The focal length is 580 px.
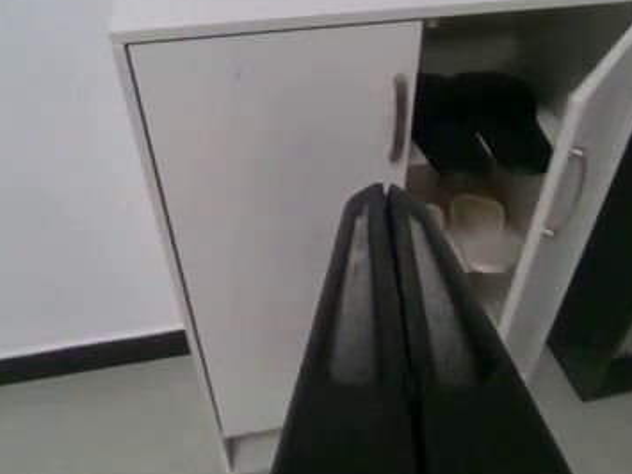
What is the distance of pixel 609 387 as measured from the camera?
119.3 cm

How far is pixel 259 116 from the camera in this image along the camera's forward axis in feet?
1.916

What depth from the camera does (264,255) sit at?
0.718m

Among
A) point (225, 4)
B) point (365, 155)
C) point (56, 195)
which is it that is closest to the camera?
point (225, 4)

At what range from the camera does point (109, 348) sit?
1.243m

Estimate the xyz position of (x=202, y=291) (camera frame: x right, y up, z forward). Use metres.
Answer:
(-0.142, -0.068, 0.736)

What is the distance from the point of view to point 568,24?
779 mm

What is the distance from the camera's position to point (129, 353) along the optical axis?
1262 millimetres

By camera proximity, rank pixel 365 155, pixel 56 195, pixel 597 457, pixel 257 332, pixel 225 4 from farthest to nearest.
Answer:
pixel 597 457, pixel 56 195, pixel 257 332, pixel 365 155, pixel 225 4

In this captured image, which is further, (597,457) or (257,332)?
(597,457)

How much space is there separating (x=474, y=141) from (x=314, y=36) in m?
0.332

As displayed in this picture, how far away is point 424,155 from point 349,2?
27.3cm

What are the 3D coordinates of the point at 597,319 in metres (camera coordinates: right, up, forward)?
(0.545, -0.160, 1.107)

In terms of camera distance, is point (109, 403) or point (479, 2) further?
point (109, 403)

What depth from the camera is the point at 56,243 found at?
104.5 centimetres

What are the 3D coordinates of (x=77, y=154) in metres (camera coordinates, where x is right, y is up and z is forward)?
(-0.375, 0.131, 0.932)

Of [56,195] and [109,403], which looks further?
[109,403]

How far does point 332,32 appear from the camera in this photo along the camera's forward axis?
54.2cm

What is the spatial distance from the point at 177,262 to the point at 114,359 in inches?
26.75

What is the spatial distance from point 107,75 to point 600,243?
0.887m

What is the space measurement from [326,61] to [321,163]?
0.119 meters

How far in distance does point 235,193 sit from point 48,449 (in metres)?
0.817

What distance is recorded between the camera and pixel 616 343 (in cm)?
105.7
